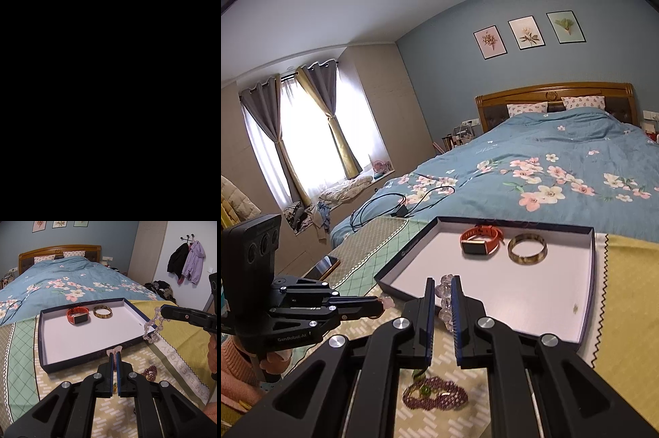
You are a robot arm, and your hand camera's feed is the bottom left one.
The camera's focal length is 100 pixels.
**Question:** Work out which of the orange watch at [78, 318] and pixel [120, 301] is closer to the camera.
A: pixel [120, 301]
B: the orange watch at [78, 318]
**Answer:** B

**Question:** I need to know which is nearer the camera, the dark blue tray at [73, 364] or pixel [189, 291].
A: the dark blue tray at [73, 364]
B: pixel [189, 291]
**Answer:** A

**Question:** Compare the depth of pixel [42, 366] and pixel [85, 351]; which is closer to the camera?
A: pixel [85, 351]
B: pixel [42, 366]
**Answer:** B

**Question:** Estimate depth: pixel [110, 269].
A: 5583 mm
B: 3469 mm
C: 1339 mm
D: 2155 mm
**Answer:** C

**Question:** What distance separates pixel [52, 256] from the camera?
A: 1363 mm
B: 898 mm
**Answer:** A

